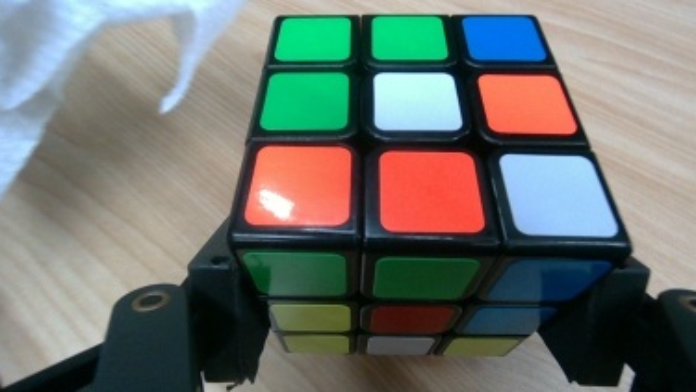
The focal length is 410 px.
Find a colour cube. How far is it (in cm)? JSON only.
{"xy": [425, 222], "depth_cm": 5.0}
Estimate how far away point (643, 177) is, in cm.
16.3
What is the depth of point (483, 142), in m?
0.06
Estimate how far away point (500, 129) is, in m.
0.06
